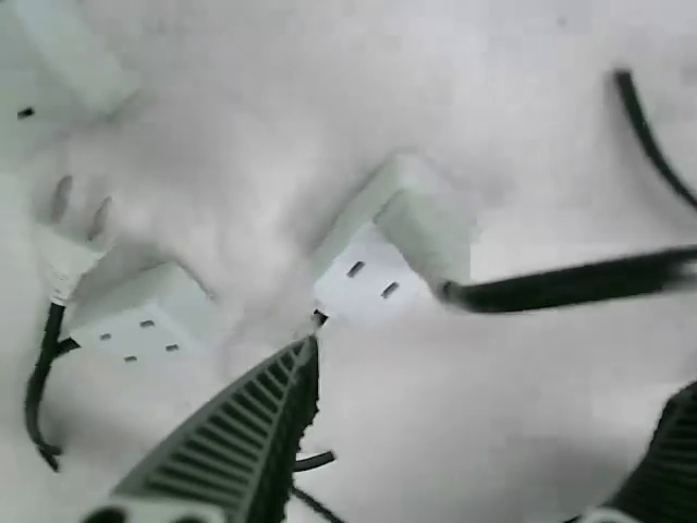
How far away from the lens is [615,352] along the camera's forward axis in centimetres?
17.4

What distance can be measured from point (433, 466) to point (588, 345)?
9.5 cm

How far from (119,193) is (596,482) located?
0.746 feet

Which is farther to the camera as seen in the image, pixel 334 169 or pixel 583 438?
pixel 583 438

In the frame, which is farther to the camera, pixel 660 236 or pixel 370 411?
pixel 370 411

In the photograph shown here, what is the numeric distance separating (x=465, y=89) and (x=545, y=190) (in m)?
0.038

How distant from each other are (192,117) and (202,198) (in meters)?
0.027

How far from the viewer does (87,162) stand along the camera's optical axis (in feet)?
0.510

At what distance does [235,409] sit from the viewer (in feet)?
0.330

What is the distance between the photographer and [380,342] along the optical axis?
7.29 inches

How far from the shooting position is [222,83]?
0.447 ft

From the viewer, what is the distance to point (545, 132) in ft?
0.438

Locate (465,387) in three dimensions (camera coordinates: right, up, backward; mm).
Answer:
(46, -49, -193)

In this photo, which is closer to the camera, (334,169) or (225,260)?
(334,169)

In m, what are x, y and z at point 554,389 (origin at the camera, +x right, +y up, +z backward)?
(0.079, -0.048, -0.188)

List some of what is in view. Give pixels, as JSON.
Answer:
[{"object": "thick cord", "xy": [565, 283]}]

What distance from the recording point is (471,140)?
0.137m

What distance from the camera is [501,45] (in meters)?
0.123
